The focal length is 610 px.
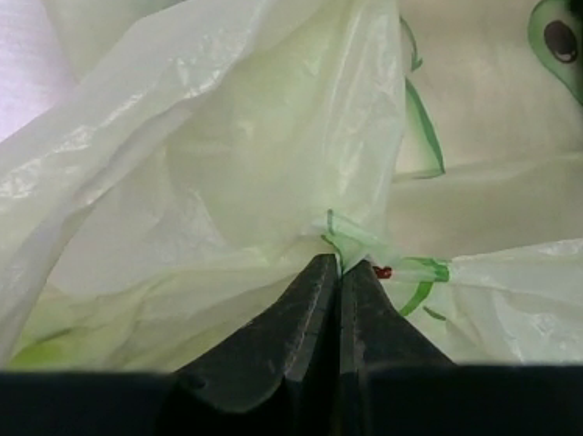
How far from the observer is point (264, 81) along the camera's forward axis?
15.8 centimetres

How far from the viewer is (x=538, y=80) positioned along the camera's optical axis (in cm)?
25.2

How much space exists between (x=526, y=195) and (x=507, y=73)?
5.4 centimetres

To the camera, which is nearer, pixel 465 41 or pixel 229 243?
pixel 229 243

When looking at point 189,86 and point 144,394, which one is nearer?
point 144,394

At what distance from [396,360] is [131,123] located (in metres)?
0.093

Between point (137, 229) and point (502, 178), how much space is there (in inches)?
5.74

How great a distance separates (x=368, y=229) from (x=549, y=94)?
148mm

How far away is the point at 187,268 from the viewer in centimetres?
15.9

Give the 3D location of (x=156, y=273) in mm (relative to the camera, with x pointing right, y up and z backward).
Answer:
(-34, -14, -159)

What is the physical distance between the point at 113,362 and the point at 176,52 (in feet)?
0.253

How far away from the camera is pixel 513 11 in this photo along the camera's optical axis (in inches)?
10.17

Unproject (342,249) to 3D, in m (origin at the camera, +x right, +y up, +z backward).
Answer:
(0.012, -0.008, -0.146)

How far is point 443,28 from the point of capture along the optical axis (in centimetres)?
24.9

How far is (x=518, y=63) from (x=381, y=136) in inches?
5.23

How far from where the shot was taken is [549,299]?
19.2cm

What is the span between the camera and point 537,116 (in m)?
0.248

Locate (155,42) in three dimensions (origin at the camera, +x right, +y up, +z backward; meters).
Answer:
(-0.035, 0.045, -0.160)

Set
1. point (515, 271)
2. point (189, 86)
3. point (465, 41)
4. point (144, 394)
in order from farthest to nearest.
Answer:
point (465, 41) → point (515, 271) → point (189, 86) → point (144, 394)

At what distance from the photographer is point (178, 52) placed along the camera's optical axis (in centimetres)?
15.0

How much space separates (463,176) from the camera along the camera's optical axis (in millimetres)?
233

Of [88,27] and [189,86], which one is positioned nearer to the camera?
[189,86]

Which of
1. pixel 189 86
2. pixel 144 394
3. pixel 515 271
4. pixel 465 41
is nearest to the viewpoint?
pixel 144 394
